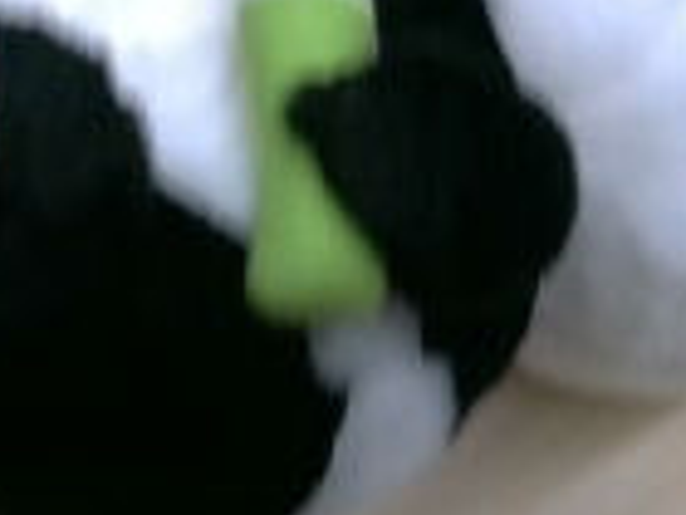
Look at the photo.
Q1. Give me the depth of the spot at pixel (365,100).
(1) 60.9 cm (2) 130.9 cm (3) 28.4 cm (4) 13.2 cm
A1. 4

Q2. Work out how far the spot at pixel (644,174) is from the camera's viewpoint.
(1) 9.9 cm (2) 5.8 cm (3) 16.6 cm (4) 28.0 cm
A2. 3

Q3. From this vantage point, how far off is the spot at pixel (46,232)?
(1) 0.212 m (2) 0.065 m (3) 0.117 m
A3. 3

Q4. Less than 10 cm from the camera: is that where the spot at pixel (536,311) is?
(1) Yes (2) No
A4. 2

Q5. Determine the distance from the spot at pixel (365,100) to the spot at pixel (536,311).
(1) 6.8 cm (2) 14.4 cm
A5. 1

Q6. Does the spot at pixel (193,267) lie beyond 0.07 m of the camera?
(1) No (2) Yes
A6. 2

